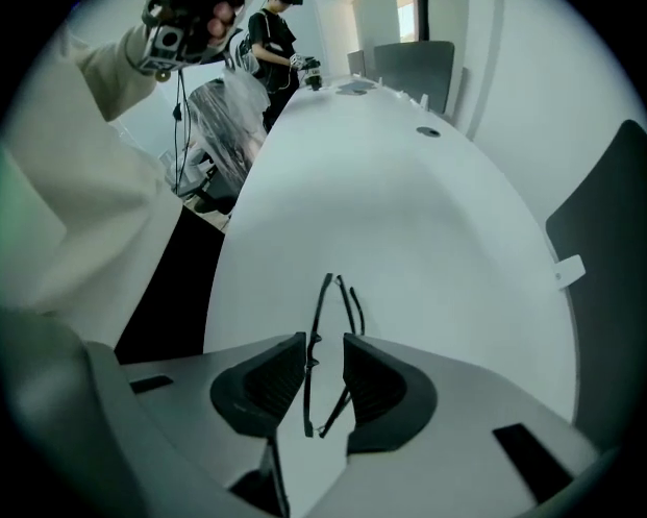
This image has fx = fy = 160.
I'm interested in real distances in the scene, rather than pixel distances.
Now find how far the spot at 328,256 is from the spot at 415,243. A rough figure will do. Tell me briefly.

Straight line: 117mm.

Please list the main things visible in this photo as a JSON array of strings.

["table", "glasses", "gripper jaws", "chairs", "person in dark clothing", "person in a pale garment", "clear plastic covering", "cables"]

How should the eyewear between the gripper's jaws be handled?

It should be held gently by the frame, with light pressure, so that the thin arms do not bend and the lenses are not scratched.

Say the depth of the table at 405,219. A rough figure will do. Tell me briefly.

Around 209mm.

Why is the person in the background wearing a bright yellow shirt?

The shirt worn by the person in the background is black, not bright yellow.

How far does the spot at 457,188 sit from the table at 405,219? A rough figure will do. Tell me briefly.

Somewhere around 141mm.

